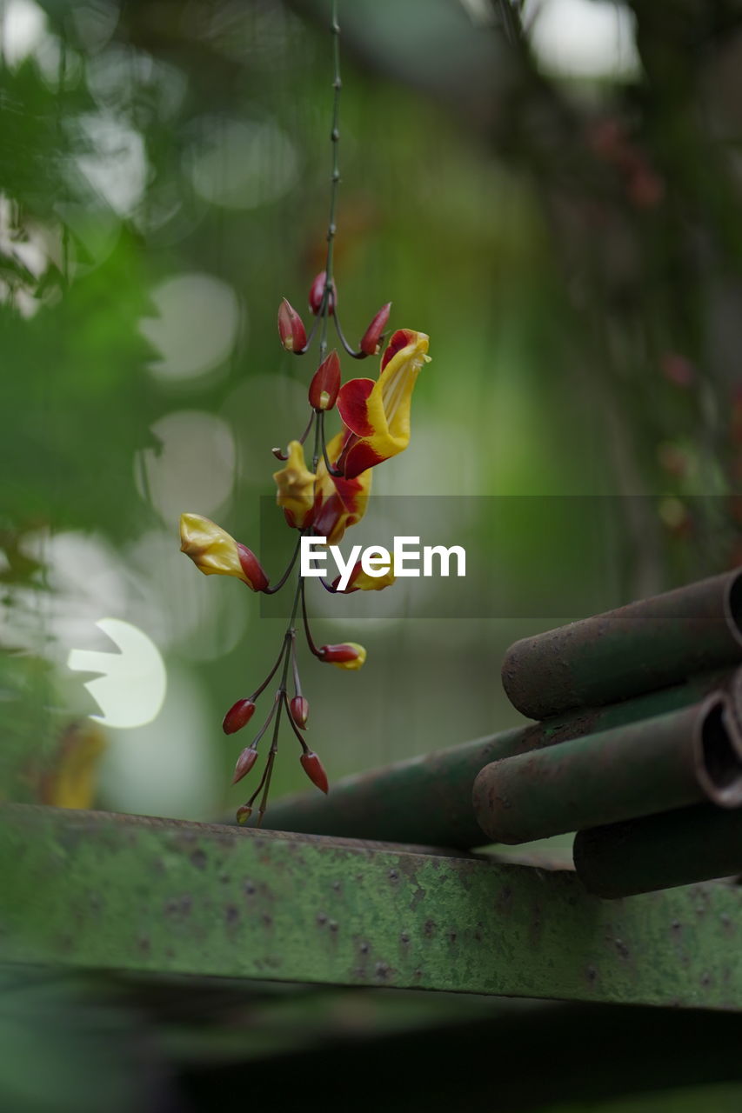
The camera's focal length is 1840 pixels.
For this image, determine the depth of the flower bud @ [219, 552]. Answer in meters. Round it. Approximately 0.67 m
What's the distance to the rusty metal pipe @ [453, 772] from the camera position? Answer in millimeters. Approximately 702 mm
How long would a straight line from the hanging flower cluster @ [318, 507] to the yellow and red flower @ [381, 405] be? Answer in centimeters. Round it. Approximately 5 cm
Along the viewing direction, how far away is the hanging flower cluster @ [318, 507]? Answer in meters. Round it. Approximately 0.68 m
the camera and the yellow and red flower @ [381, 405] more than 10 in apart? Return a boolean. True
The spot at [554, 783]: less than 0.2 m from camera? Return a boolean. False
